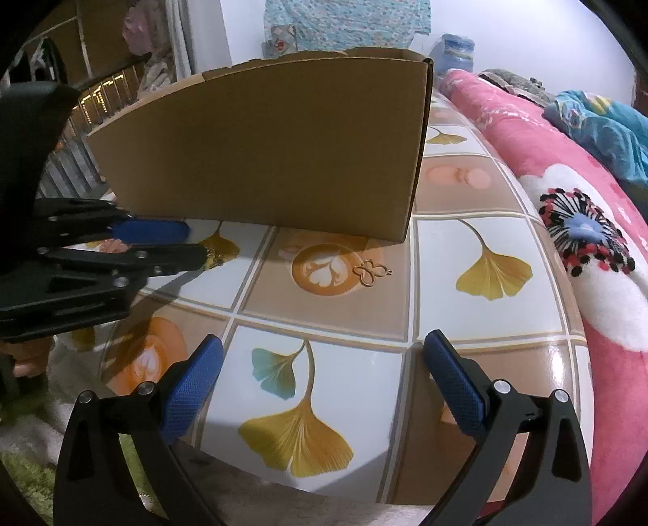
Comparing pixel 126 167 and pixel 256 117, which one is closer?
pixel 256 117

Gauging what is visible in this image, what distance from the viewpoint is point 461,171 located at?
19.3 centimetres

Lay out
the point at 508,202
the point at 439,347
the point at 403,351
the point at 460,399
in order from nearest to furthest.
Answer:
the point at 460,399 < the point at 439,347 < the point at 403,351 < the point at 508,202

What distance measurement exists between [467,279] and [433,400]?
0.072m

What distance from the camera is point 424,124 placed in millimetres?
94

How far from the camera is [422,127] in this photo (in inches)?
3.74

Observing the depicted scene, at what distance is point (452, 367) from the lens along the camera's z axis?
0.265ft

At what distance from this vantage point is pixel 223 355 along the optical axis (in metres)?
0.116

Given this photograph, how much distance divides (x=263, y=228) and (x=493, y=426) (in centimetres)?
17.8

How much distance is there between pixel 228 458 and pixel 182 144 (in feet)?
0.604

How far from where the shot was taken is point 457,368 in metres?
0.078

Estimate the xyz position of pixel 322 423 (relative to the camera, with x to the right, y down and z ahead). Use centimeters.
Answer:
(0.0, 7.1, 9.8)

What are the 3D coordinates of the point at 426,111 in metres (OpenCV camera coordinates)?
(0.047, -0.070, 0.089)

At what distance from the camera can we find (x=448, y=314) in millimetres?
119

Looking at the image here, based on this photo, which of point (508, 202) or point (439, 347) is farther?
point (508, 202)

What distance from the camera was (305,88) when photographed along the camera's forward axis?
0.299 feet

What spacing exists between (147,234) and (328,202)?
4.99 inches
